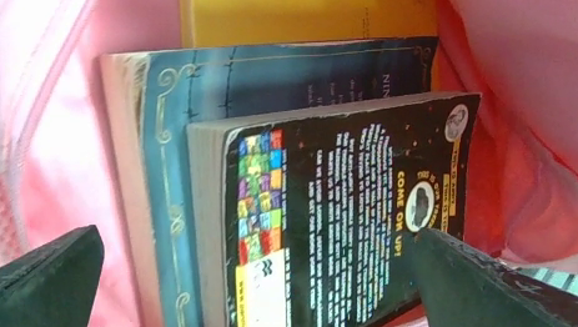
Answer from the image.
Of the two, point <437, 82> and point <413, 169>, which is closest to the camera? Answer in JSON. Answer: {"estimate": "point <413, 169>"}
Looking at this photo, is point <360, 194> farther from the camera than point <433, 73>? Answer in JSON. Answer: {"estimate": false}
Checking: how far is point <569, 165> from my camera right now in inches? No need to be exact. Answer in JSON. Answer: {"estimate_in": 12}
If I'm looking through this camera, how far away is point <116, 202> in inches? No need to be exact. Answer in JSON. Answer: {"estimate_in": 8}
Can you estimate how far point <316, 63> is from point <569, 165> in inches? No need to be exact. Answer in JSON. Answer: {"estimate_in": 6}
